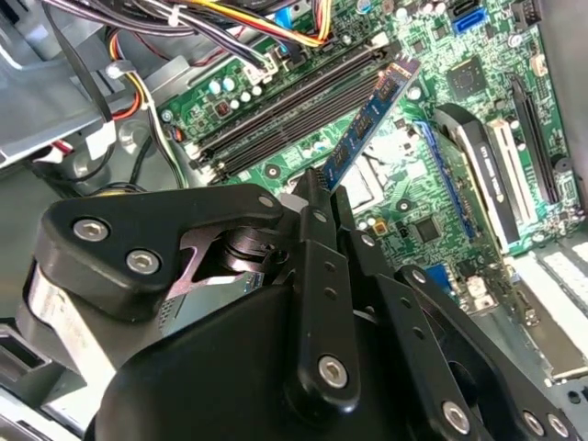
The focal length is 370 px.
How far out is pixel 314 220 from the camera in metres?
0.12

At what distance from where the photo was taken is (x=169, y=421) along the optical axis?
2.08 inches

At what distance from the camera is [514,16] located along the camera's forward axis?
0.722ft

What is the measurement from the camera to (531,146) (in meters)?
0.25

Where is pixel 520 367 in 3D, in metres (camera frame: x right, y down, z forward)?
(0.148, 0.097, 0.234)

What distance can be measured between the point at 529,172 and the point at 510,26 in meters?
0.10

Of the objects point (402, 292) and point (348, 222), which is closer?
point (402, 292)

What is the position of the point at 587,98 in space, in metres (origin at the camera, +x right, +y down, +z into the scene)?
(0.184, -0.074, 0.224)

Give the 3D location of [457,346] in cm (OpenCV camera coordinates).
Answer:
(4.7, 3.7, 10.3)

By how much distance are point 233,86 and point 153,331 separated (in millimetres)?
201

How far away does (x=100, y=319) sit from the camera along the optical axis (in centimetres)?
7.1

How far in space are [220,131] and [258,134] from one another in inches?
1.06

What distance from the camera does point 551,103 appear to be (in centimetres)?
24.4

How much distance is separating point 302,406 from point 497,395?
0.05 metres

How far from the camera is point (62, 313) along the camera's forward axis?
0.242ft

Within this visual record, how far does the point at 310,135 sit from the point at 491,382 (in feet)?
0.67

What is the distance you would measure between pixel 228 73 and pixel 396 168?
139 millimetres

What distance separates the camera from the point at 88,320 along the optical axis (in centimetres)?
7.0

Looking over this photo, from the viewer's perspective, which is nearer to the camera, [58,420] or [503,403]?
[503,403]

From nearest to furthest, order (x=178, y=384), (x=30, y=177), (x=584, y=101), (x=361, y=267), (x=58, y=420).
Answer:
(x=178, y=384) < (x=361, y=267) < (x=58, y=420) < (x=584, y=101) < (x=30, y=177)

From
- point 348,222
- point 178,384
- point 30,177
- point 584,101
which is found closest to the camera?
point 178,384

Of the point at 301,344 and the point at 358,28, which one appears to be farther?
the point at 358,28

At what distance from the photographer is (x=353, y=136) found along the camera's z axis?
6.61 inches
